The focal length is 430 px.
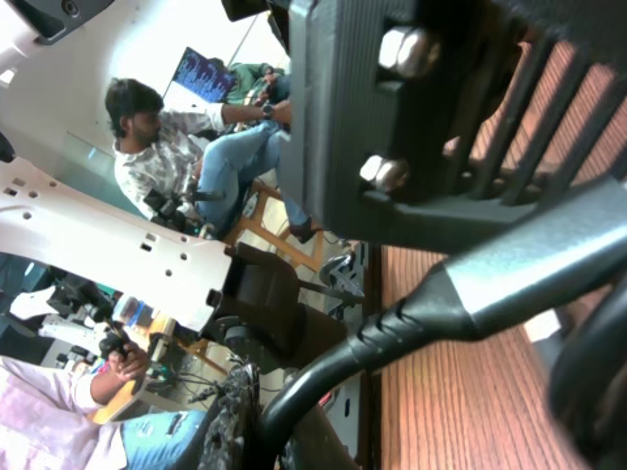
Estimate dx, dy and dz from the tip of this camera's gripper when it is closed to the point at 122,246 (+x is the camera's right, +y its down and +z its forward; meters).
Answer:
(-0.137, -0.026, 0.217)

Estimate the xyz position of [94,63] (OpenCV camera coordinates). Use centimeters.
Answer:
(-179.3, -141.0, 331.4)

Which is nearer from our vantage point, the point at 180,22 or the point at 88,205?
the point at 88,205

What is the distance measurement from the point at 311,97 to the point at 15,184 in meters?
0.31

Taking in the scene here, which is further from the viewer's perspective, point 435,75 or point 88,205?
point 88,205

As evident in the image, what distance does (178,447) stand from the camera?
3.286 feet

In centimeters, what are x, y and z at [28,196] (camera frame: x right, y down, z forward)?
(-21.0, -2.8, 29.4)

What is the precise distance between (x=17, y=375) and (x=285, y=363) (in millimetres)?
1121

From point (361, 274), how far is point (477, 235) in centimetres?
39.5

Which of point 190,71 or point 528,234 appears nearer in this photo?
point 528,234

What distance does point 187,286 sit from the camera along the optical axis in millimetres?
323

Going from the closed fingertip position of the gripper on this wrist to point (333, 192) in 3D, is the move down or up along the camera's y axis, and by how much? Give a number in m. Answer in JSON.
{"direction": "up", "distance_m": 0.042}

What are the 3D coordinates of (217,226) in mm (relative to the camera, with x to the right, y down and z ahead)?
(-434, -38, 1885)

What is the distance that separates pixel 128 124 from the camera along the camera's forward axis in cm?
169.2

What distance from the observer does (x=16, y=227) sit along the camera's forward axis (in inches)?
11.35

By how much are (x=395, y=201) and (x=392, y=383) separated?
331 millimetres

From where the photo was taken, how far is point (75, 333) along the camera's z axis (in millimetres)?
1264

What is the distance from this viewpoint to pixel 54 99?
10.789 feet

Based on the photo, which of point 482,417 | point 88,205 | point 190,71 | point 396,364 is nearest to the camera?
point 482,417

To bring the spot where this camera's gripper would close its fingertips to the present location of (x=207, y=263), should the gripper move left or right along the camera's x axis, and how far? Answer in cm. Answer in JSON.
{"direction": "left", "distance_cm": 7.7}

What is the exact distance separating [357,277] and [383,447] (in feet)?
0.57

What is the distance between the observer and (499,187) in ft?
0.24

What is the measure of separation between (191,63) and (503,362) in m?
2.78

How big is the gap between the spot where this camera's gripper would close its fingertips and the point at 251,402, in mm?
22

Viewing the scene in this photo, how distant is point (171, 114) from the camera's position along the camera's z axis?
201.1 cm

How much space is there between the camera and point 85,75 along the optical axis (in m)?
3.31

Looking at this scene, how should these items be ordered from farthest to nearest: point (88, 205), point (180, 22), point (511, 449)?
point (180, 22)
point (88, 205)
point (511, 449)
